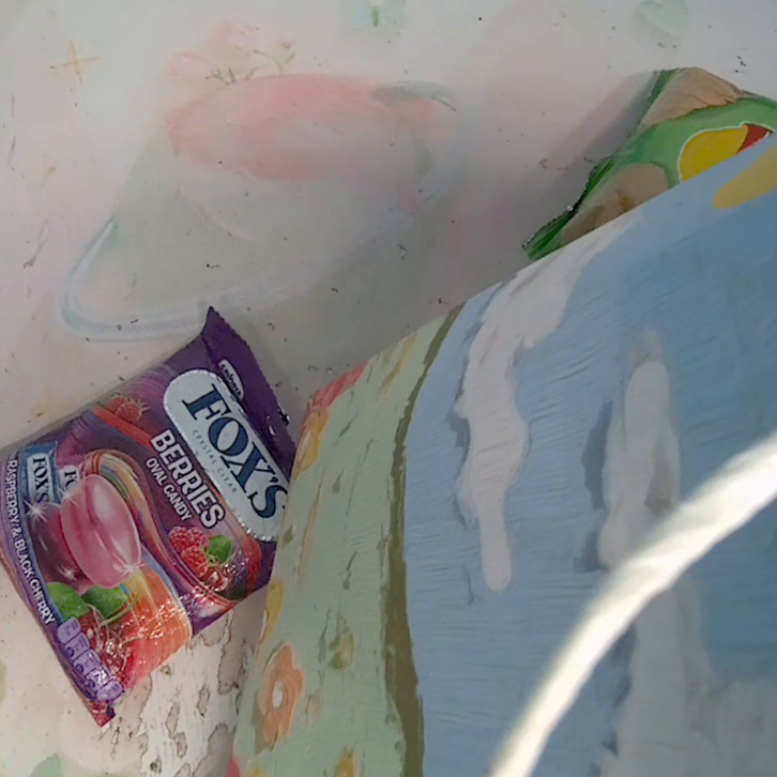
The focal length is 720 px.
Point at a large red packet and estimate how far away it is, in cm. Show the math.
Position in the image: (126, 511)
Edges: (27, 603), (288, 432)
Span in the image = √((288 - 27)² + (603 - 432)²) = 312 px
True span ≈ 14.5 cm
Depth = focal length × true span / span in the image = 720 × 14.5 / 312 = 33.5 cm
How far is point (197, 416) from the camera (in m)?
0.364
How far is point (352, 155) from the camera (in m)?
0.439
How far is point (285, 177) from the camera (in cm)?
43.3
